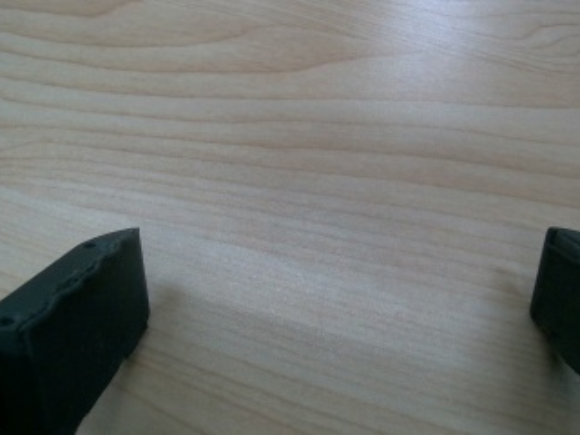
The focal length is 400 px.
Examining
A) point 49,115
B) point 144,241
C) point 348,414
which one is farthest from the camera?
point 49,115

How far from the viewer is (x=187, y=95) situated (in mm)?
128

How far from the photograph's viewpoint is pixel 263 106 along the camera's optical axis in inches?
4.91

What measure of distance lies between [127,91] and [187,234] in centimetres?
5.8

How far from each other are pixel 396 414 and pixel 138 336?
6.0 centimetres

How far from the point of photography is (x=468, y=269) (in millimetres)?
99

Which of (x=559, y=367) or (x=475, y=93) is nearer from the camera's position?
(x=559, y=367)

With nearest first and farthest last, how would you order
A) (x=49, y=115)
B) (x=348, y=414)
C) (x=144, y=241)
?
(x=348, y=414) < (x=144, y=241) < (x=49, y=115)

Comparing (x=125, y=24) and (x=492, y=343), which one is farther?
(x=125, y=24)

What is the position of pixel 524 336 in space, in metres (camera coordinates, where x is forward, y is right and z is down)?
(0.091, 0.056, 0.028)

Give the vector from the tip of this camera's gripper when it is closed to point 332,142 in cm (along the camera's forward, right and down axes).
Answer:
(0.6, 0.0, -2.9)

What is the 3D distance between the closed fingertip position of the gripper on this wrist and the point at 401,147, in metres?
0.034

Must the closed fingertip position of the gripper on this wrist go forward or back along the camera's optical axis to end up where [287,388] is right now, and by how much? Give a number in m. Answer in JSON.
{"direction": "back", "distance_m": 0.023}

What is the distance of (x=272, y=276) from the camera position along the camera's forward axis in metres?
0.100

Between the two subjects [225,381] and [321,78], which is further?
[321,78]

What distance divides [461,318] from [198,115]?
0.312 feet

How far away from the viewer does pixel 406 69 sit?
12.9 cm

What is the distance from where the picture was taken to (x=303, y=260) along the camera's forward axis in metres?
0.101

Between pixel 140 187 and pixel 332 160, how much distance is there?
0.182 feet

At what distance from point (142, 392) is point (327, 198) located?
0.065 meters

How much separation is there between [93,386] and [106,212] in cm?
5.5

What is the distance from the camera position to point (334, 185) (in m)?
0.111

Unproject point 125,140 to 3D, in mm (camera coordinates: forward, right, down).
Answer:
(121, -50, -23)

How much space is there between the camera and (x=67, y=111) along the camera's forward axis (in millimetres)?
128

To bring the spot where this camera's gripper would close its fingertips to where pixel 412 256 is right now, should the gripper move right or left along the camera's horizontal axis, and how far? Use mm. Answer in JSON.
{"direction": "right", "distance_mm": 18}

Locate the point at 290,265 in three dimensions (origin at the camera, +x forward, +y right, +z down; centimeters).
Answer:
(10.1, 0.0, 1.2)

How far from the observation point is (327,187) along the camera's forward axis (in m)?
0.111
